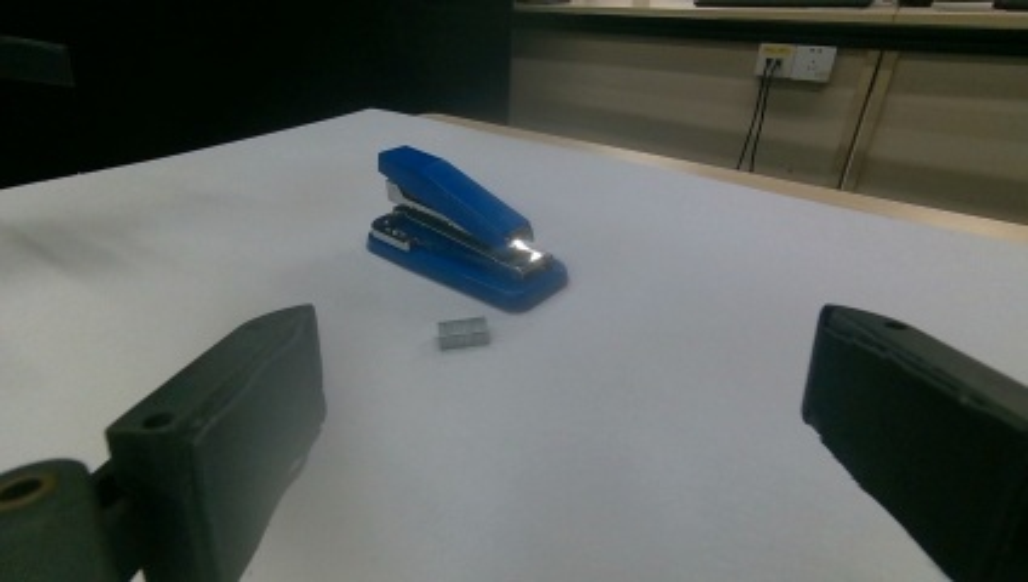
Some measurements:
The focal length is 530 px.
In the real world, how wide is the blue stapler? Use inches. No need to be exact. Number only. 2
